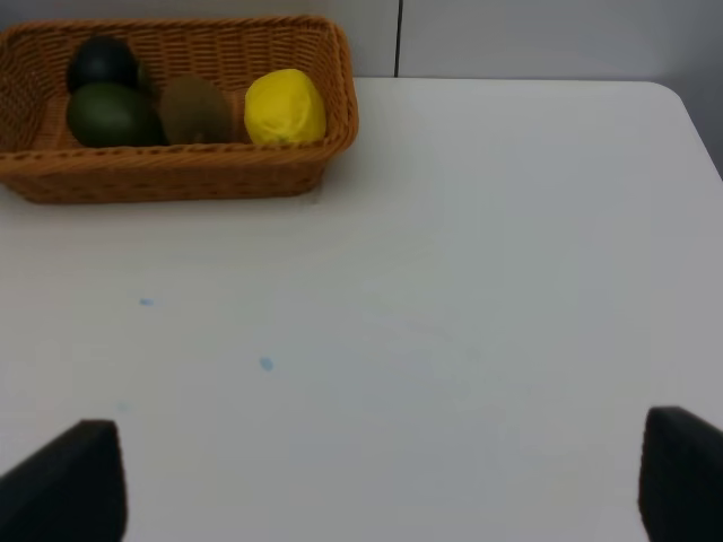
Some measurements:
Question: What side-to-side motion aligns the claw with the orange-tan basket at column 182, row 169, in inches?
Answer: 4.7 left

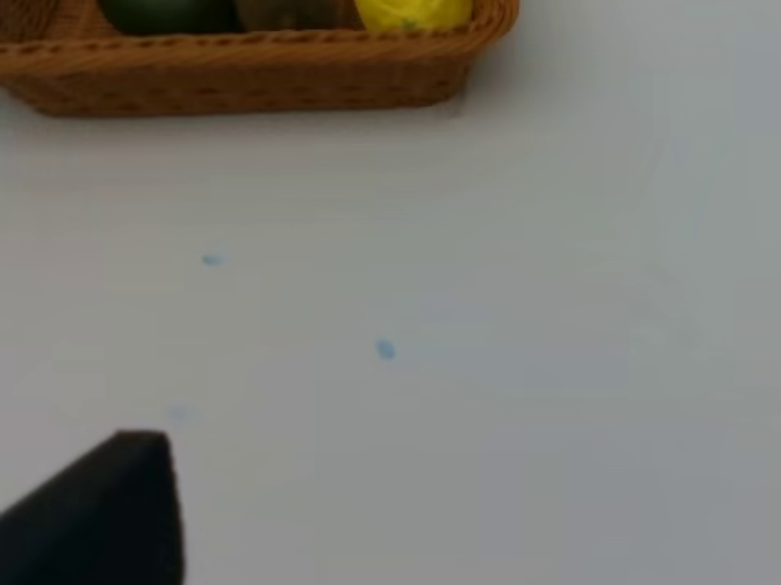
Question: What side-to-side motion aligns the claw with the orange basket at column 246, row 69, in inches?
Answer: 5.0 left

